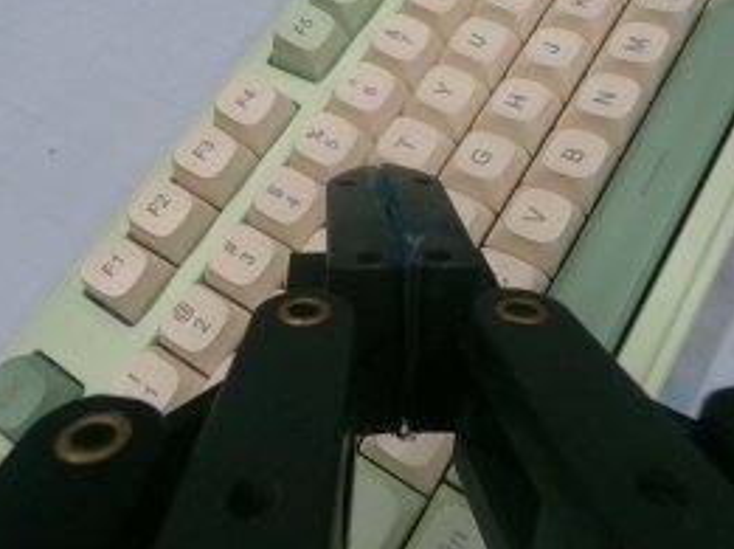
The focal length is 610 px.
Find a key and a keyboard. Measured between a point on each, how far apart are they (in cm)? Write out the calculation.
Key: pixel (125, 271), depth ≈ 15.2 cm
Keyboard: pixel (563, 63), depth ≈ 15.8 cm
Offset across the image ≈ 12.4 cm
Depth offset = 15.8 - 15.2 = 0.6 cm
Straight-line distance = √(offset across the image² + depth offset²) = √(12.4² + 0.6²) = 12.4 cm
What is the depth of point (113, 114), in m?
0.235
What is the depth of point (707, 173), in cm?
14.8
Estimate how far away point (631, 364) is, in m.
0.130
